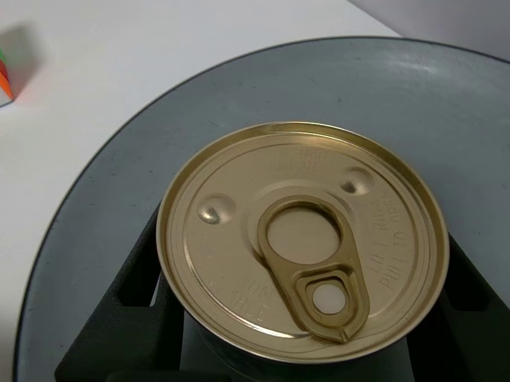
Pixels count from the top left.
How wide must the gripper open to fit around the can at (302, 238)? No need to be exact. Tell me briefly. In reality, the can at (302, 238) is 3 inches wide.
